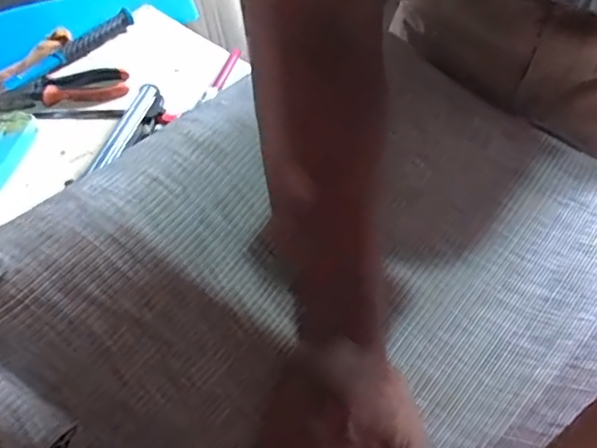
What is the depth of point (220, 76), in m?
0.746
